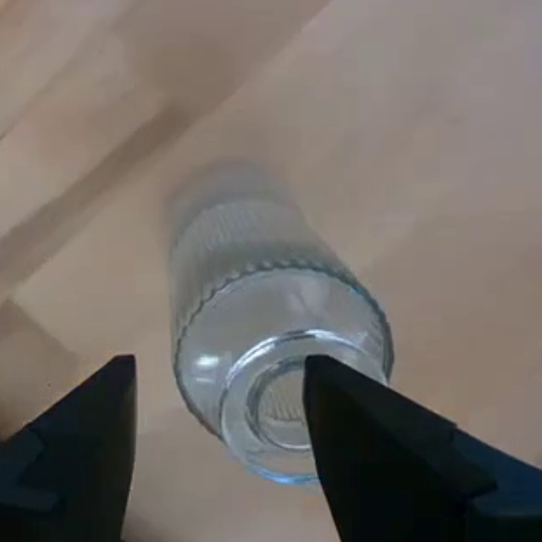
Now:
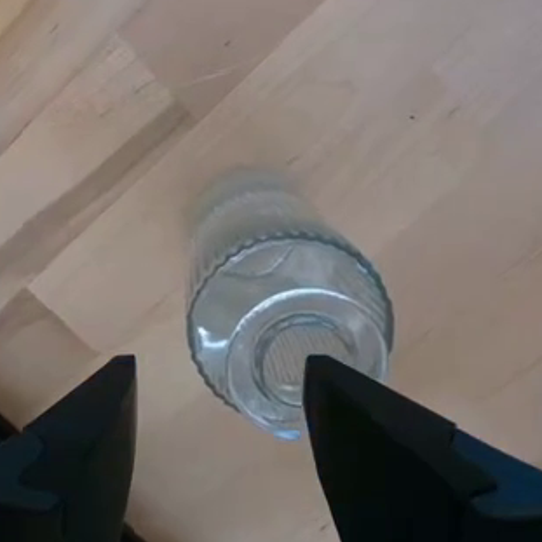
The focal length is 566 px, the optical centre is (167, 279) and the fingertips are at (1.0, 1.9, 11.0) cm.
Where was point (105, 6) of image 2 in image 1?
[92, 2]
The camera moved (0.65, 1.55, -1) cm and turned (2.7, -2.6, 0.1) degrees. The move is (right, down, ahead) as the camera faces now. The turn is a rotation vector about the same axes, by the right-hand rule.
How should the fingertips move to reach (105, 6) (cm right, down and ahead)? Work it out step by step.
Match in image 1: (92, 2)
Lens distortion: small
Corrected for the turn = (92, 2) rotated by (-2.7, 2.6, -0.1) degrees = (119, 36)
Disparity in y = 36 − 6 = 30 px
Pixels from centre = 36 − 279 = -243 px
Depth = (focal length × move down − pixels from centre × move ahead) / disparity = (566 × 1.55 − (-243) × (-1)) / 30 = (877.3 − 243) / 30 = 634.3 / 30 = 21.1 cm
Right of the camera = (x − centre x) × depth / focal length = (105 − 167) × 21.1 / 566 = -2.3 cm
Down from the camera = (y − centre y) × depth / focal length = (6 − 279) × 21.1 / 566 = -10.2 cm
Offset = (right, down, depth) − fingertips = (-2.3, -10.2, 21.1) − (1.0, 1.9, 11.0) = (-3.3, -12.1, 10.1) cm
Between the fingers? no
